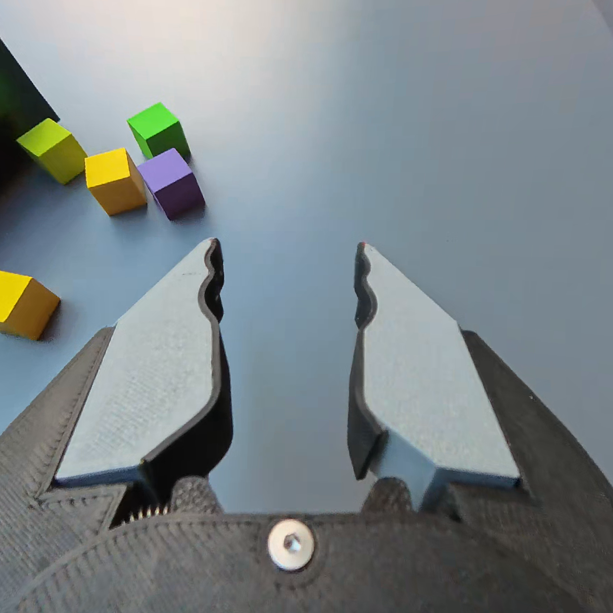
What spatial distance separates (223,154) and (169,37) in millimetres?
154

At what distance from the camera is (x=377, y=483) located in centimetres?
6.3

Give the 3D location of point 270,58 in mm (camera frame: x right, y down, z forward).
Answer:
(-30, -200, 290)

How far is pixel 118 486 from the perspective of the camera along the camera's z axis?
0.201 feet

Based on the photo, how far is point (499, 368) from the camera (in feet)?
0.280

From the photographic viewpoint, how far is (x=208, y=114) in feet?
0.869

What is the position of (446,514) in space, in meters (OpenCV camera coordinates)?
(0.022, 0.033, 0.066)

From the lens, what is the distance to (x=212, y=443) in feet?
0.239

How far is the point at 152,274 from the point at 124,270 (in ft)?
0.057

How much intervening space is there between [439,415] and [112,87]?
33.4cm

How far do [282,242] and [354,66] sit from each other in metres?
0.169

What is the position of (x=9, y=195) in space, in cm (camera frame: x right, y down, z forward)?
(-19.7, -7.4, 23.7)

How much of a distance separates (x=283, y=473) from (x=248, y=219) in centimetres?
13.9

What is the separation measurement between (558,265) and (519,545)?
18.9 cm

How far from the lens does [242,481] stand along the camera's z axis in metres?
0.166

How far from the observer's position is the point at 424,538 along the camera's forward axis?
2.11 inches

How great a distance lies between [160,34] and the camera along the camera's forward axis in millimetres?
309

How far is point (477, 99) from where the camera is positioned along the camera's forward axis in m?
0.263
